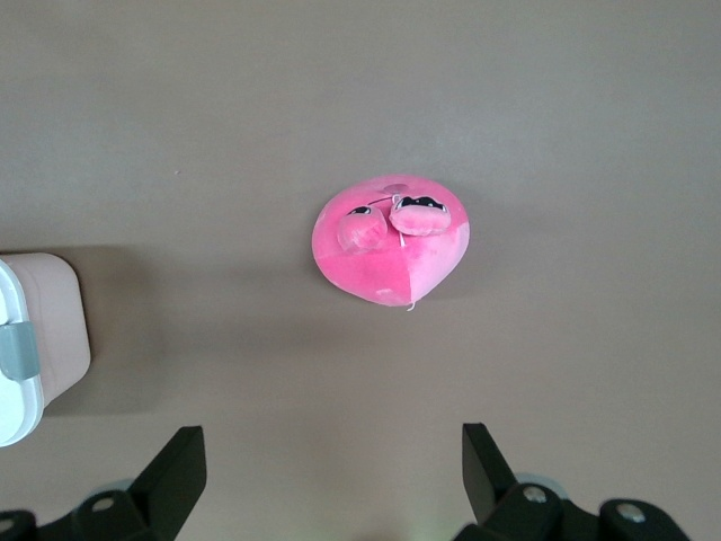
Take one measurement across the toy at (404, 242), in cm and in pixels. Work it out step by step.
Physical span: about 16.9 cm
Endpoints: (320, 214), (460, 261)
Apparent span = sqrt((460 - 320)^2 + (261 - 214)^2) = 148 px
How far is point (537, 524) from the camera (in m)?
0.094
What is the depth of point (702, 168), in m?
0.556
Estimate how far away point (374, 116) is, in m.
0.564
